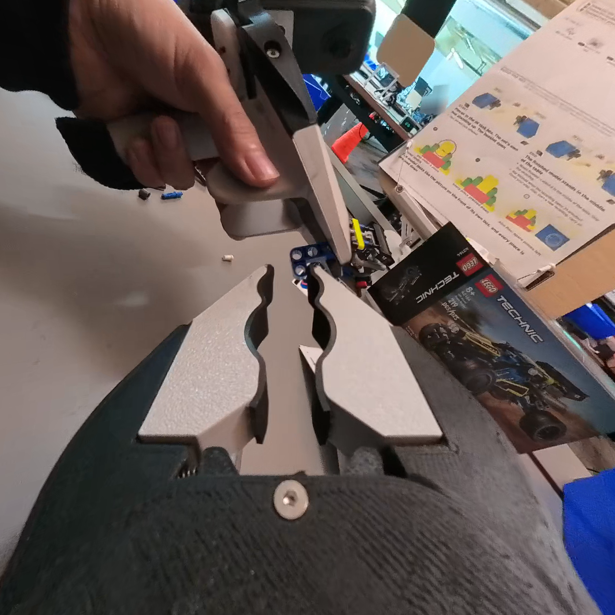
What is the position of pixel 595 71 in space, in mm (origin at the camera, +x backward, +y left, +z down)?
(-427, -404, -334)

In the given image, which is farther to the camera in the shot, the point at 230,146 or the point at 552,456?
the point at 552,456

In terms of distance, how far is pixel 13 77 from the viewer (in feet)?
0.429

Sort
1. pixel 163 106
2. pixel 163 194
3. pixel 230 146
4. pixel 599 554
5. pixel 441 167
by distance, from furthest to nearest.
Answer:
pixel 441 167
pixel 599 554
pixel 163 194
pixel 163 106
pixel 230 146

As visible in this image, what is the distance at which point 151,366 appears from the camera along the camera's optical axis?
0.077m

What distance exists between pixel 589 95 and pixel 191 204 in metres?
0.562

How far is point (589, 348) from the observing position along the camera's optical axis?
4.423 ft

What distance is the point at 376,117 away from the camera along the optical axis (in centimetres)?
185.3

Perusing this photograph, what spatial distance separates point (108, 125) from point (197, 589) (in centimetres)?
19.0

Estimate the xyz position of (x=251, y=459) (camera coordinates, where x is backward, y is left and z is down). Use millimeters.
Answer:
(-201, 38, 101)

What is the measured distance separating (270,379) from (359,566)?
207 millimetres

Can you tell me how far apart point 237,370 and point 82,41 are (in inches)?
6.61

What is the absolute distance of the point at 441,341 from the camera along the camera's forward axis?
379 millimetres

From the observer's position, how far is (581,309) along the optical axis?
4.605 feet

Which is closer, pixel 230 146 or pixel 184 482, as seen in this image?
pixel 184 482

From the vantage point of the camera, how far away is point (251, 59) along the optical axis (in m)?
0.132

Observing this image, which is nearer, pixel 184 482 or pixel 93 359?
pixel 184 482

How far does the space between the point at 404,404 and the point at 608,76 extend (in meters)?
0.630

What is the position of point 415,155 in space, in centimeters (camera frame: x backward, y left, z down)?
(-47.7, -17.3, -24.7)

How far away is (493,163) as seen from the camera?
0.442m

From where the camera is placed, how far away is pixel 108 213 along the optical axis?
23.5 centimetres

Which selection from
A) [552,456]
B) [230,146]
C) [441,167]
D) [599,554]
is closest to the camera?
[230,146]

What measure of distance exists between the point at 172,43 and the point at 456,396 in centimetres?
17.6
